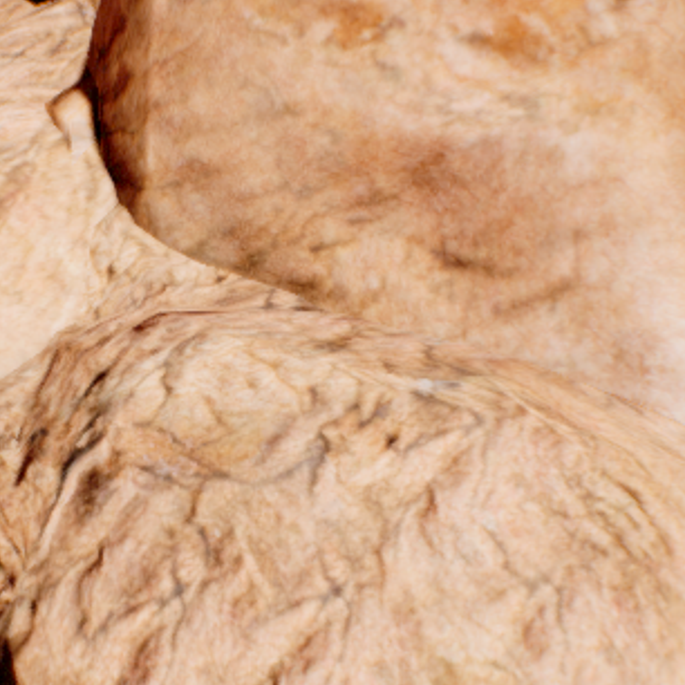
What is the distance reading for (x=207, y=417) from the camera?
11.8 ft

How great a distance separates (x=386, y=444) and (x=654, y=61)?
2.77 m

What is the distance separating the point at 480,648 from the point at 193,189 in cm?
385

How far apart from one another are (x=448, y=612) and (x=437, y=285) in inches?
101

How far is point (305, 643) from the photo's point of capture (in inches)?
109

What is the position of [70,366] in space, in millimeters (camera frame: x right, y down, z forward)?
(-1752, 150, 4343)

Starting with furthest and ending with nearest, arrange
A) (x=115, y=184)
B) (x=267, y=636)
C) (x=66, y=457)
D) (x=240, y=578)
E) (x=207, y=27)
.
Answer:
(x=115, y=184)
(x=207, y=27)
(x=66, y=457)
(x=240, y=578)
(x=267, y=636)

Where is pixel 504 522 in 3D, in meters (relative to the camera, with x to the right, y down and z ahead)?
(0.64, 0.75, 3.12)

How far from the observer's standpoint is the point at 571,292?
4.65 m

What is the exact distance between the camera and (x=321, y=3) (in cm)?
490

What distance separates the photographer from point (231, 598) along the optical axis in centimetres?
293

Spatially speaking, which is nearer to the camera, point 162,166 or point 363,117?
point 363,117

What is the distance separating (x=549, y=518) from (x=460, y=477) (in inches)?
15.0

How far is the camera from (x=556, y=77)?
15.2ft

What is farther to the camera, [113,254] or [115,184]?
[115,184]

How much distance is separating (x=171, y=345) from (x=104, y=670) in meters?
1.86

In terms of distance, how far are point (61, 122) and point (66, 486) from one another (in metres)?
4.24

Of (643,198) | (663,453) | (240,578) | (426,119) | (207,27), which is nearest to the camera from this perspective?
(240,578)

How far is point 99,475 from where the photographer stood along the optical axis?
3.47 metres

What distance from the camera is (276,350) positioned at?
12.9 ft

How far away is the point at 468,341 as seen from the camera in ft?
16.1

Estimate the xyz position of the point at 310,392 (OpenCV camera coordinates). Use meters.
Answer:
(-0.19, 0.25, 3.59)

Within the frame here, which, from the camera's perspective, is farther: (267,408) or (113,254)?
(113,254)
